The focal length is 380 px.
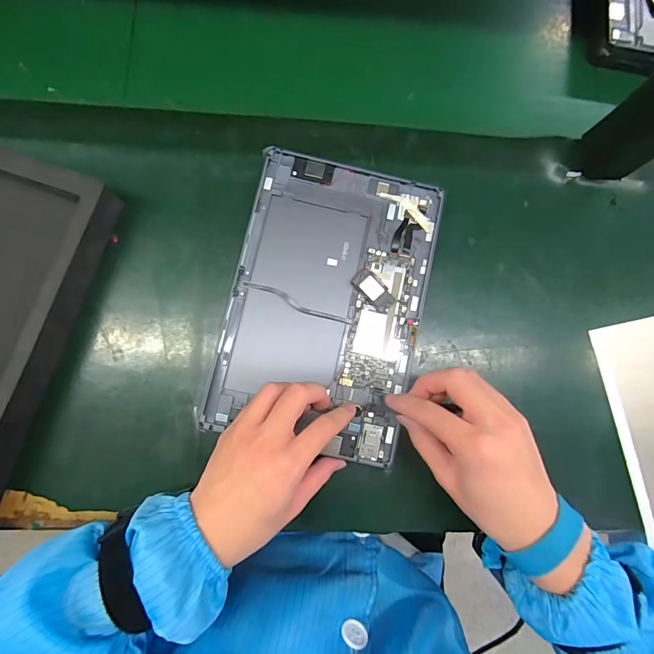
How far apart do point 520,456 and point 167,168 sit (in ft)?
1.246

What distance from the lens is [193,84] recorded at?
1.320 ft

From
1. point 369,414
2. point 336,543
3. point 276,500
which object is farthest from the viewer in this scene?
point 336,543

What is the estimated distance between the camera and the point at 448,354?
360 millimetres

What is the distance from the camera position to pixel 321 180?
1.137 ft

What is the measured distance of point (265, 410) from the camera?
277mm

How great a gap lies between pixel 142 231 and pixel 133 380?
0.138 metres

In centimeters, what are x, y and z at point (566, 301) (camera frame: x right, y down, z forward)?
(23.4, -2.5, 37.0)

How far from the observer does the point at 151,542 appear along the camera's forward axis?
0.760ft

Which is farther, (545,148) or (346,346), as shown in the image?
(545,148)

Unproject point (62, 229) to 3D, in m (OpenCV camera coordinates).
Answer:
(-0.220, -0.081, 0.314)

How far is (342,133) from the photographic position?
370 millimetres

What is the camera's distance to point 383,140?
376mm

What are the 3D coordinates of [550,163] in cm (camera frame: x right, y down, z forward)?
(22.7, -16.6, 38.4)

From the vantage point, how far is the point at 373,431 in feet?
1.059

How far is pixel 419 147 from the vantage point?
0.380 metres

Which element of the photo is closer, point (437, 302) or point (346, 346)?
point (346, 346)

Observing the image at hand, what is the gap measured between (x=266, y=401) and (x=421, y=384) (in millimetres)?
119

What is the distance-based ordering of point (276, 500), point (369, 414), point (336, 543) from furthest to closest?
point (336, 543) > point (369, 414) > point (276, 500)

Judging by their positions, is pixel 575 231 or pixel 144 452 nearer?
pixel 144 452

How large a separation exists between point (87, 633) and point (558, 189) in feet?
1.718

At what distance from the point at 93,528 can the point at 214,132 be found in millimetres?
344

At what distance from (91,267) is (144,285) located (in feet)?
0.152
